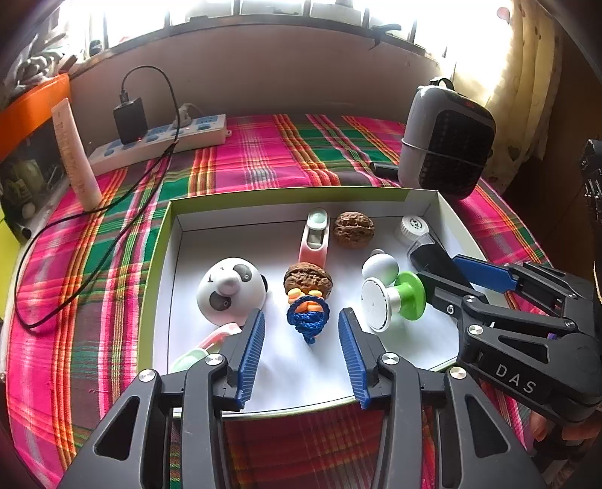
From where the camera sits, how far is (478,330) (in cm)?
7.2

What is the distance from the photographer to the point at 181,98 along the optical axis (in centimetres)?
33.4

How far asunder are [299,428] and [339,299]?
8.8 centimetres

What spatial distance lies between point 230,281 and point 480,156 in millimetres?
282

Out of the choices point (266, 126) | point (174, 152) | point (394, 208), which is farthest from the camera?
point (266, 126)

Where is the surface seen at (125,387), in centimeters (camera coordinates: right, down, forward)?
(-11.3, 8.5, 9.9)

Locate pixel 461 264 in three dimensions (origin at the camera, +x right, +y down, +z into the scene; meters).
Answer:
(0.123, 0.007, 0.147)

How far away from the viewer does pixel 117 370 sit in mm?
104

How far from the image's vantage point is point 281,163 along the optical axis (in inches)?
10.25

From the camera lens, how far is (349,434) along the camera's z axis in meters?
0.100

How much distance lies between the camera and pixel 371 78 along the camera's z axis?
1.298 feet

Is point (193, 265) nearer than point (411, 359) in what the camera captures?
No

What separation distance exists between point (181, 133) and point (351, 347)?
0.333 metres

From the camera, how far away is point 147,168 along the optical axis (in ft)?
0.818

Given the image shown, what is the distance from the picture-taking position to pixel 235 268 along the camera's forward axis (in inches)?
5.40

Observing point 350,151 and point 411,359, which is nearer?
point 411,359

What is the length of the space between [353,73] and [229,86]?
0.265 m
